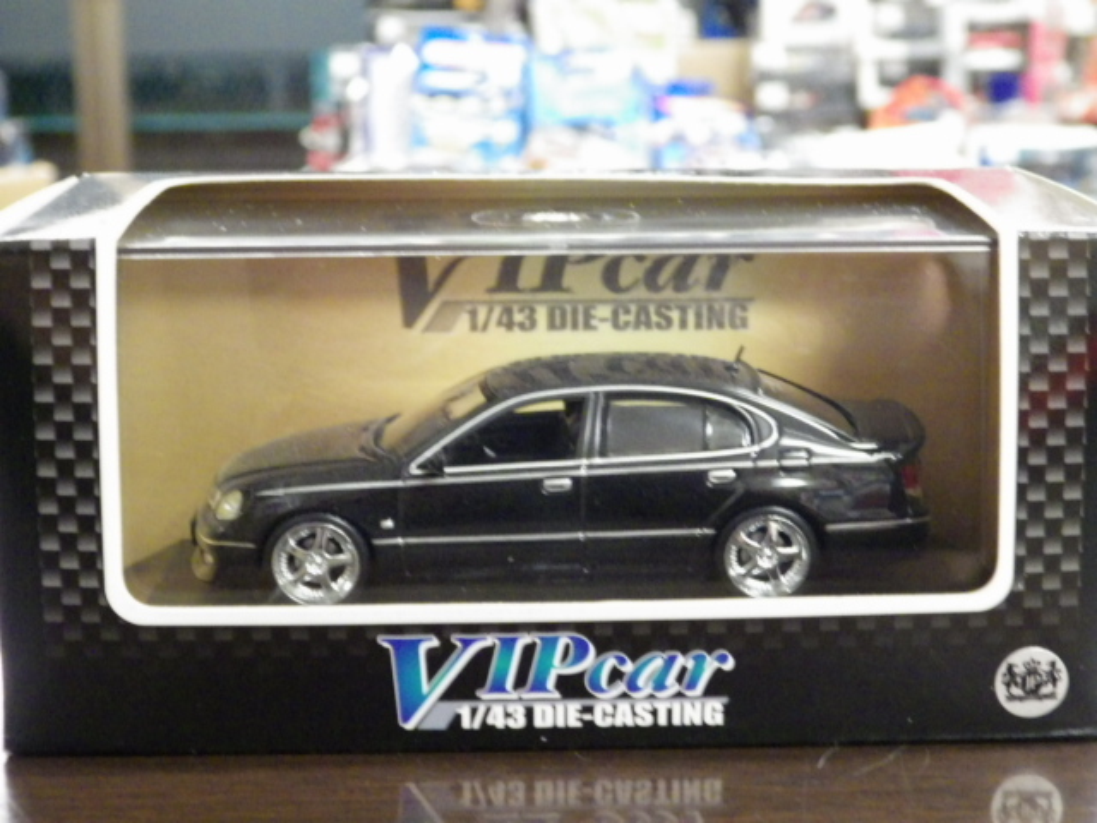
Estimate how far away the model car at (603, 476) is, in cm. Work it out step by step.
Edges: (192, 517), (924, 503)
Physical size ≈ 11.1 cm
Size in the image = √((924 − 192)² + (517 − 503)²) = 732 px
Focal length ≈ 2250 px
Depth = focal length × physical size ÷ size in the image = 2250 × 11.1 ÷ 732 = 34.1 cm
